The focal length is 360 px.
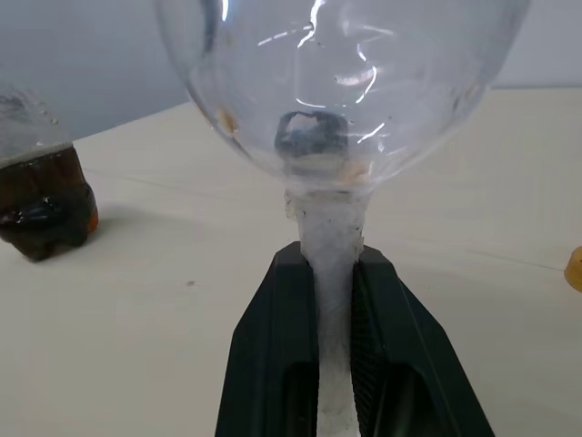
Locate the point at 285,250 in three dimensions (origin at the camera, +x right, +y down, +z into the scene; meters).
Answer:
(0.000, 0.008, 0.086)

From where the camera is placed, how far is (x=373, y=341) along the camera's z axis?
63mm

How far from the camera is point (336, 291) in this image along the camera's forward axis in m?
0.078

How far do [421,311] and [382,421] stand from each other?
0.82 inches

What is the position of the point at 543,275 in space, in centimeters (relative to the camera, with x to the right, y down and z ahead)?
(12.9, 2.8, 18.1)

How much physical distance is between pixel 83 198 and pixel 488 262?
0.887ft

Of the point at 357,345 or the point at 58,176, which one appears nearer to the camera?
the point at 357,345

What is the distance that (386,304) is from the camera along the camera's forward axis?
0.225ft

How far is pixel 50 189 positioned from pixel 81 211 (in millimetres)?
25

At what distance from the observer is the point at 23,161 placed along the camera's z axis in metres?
0.238

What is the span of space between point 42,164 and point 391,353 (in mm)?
264

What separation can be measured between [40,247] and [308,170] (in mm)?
252

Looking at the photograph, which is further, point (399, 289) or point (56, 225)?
point (56, 225)

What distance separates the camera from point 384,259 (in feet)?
0.264

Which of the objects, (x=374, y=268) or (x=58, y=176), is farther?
(x=58, y=176)

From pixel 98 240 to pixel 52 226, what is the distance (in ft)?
0.121

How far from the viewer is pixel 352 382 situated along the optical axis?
78 millimetres

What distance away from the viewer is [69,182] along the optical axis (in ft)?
0.852

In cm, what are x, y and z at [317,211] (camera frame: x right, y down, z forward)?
(0.7, -0.1, 7.6)

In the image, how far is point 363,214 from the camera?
80mm

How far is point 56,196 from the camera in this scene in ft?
0.834
